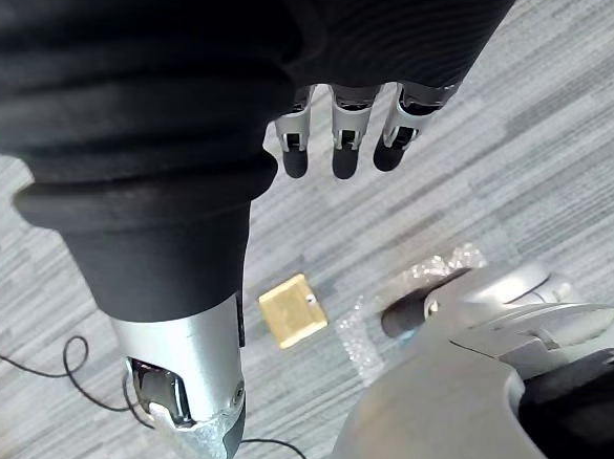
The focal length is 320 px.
(1) How much farther from the camera is point 504,178 than point 473,307? Reply in plain English.
Solution: With point 473,307 set to zero depth, point 504,178 sits at 31.1 cm.
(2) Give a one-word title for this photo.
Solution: Robotics
(3) Please determine whether the brass floor plate located at 293,310 is closer to the camera than point 564,376. Yes or no?
Solution: No.
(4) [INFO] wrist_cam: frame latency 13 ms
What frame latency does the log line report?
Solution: The log line reports a frame latency of 13 ms.
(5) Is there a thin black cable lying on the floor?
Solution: Yes, at the lower left.
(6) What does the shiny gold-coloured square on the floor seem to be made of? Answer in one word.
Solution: Metal
